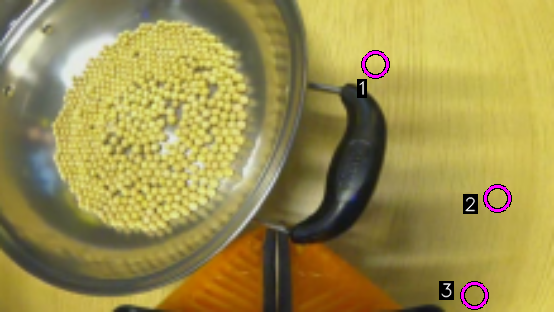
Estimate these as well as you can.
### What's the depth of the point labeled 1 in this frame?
~8 inches

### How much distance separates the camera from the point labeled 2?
~7 inches

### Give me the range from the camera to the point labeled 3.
~6 inches

